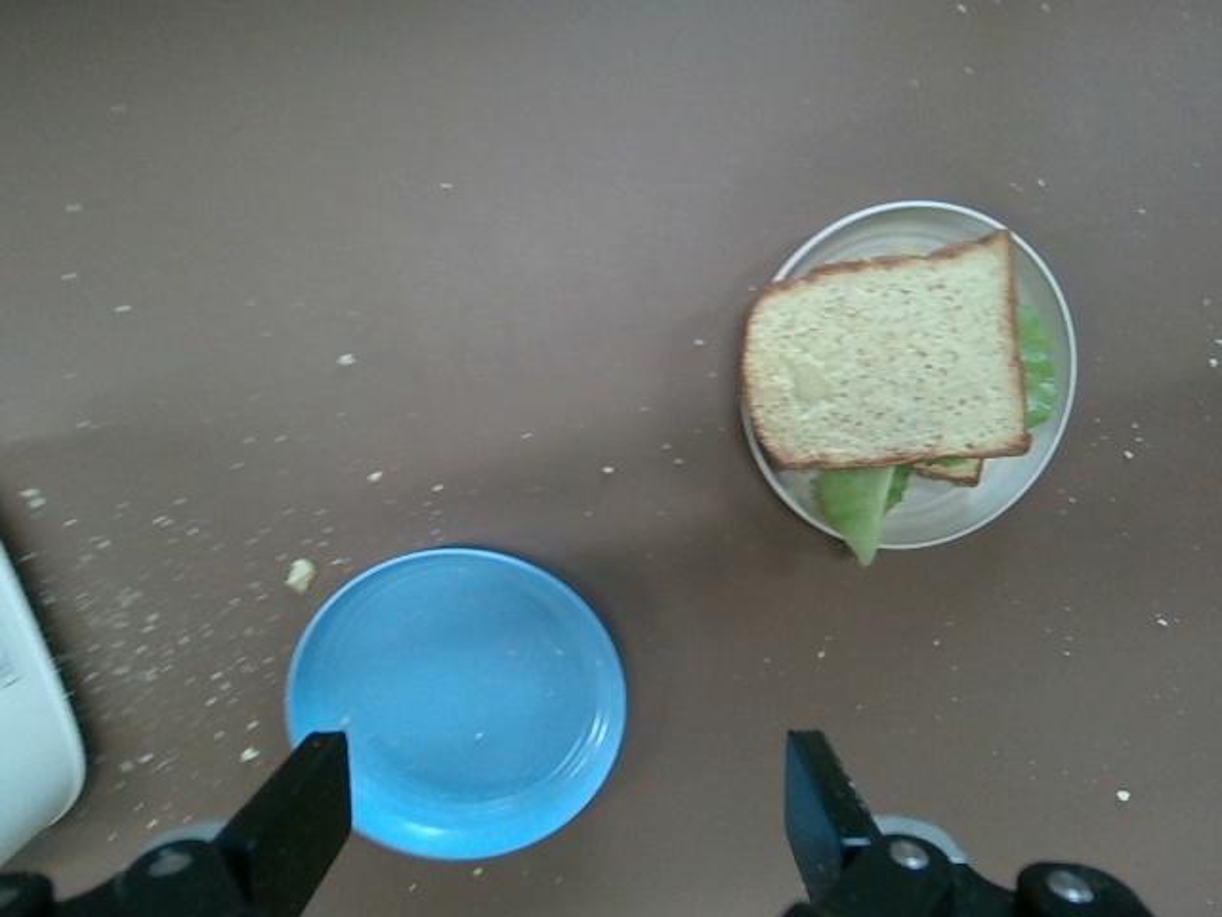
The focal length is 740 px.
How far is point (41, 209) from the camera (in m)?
0.40
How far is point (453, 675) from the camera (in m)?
0.45
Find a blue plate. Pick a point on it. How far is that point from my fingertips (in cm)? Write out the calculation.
Where the fingertips would meet: pixel (571, 746), depth ≈ 16.4 cm
Blue plate: pixel (468, 673), depth ≈ 45.4 cm
Forward = object depth − fingertip depth = 45.4 − 16.4 = 29.0 cm
Right of the fingertips ≈ -8.1 cm
Down from the fingertips ≈ 6.5 cm
Distance = √(forward² + right² + down²) = √(29.0² + (-8.1)² + 6.5²) = 30.8 cm
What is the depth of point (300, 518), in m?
0.44
